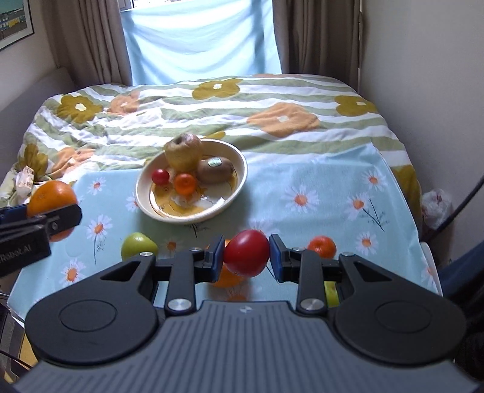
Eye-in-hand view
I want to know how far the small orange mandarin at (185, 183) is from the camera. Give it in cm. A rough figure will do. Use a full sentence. The z-distance from the camera to the small orange mandarin at (185, 183) is 36cm.
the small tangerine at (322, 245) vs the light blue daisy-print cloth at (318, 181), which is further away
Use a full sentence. Between the small tangerine at (322, 245) and the light blue daisy-print cloth at (318, 181), the more distant from the lens is the light blue daisy-print cloth.
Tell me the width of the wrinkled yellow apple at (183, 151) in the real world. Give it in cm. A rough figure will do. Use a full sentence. The real width of the wrinkled yellow apple at (183, 151) is roughly 7cm.
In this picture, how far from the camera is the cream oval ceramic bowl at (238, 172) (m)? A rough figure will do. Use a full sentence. The cream oval ceramic bowl at (238, 172) has a depth from the camera of 0.39m.
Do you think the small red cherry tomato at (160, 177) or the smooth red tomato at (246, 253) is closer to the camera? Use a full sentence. Looking at the small red cherry tomato at (160, 177) and the smooth red tomato at (246, 253), what sits nearer the lens is the smooth red tomato.
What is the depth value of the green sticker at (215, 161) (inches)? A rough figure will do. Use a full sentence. From the viewpoint of this photo, the green sticker at (215, 161) is 15in away.
